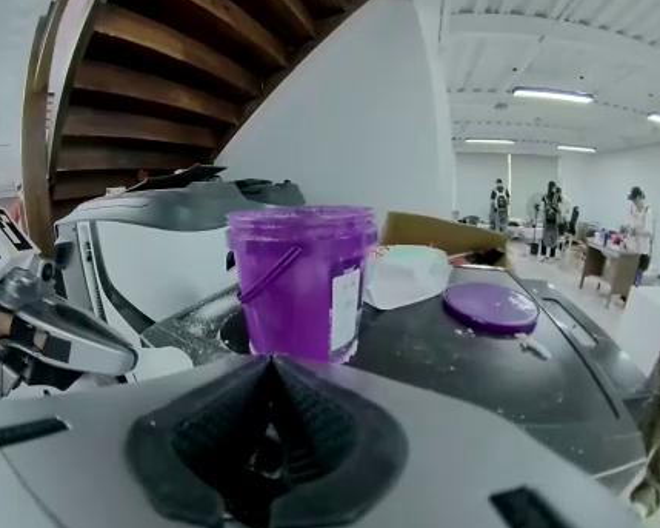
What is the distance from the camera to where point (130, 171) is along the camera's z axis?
1169 mm

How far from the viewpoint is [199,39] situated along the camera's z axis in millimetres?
763

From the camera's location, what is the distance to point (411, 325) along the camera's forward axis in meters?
0.343

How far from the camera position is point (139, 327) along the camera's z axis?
462 mm

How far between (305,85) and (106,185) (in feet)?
5.249

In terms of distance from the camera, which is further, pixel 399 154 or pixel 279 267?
pixel 399 154

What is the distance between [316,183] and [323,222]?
146.9 centimetres

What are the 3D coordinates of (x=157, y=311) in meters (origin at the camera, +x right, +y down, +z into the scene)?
(-0.410, 0.128, 0.461)

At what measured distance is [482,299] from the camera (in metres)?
0.391

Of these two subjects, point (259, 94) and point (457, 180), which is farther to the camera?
point (457, 180)

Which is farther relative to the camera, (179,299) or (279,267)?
(179,299)

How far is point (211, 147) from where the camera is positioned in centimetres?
155.4

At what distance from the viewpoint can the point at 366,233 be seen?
0.219 m

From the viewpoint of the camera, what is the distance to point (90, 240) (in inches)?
15.99

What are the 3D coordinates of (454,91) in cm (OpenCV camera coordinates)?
(210.7, -258.4, 302.7)

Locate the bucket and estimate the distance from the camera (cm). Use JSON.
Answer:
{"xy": [300, 280], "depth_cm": 20.2}

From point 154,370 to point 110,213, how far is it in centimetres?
50.5

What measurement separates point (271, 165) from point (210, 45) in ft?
2.974
